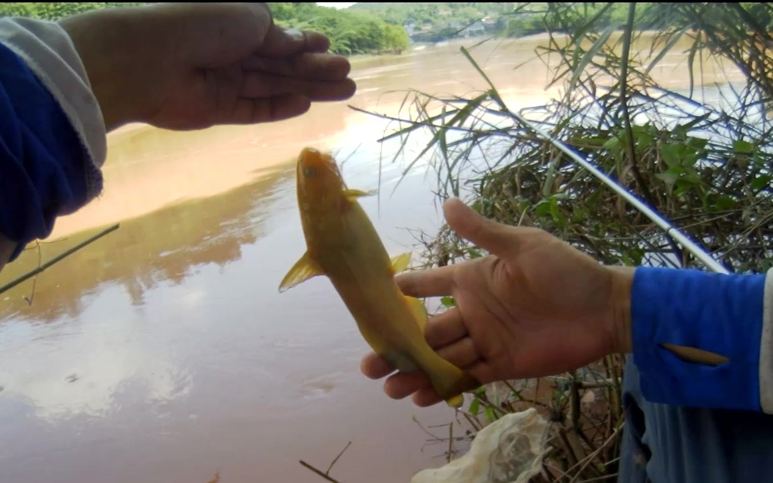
I'd like the real length of the yellow fish @ (365, 275), please. In cm, please. Number only.
18.0

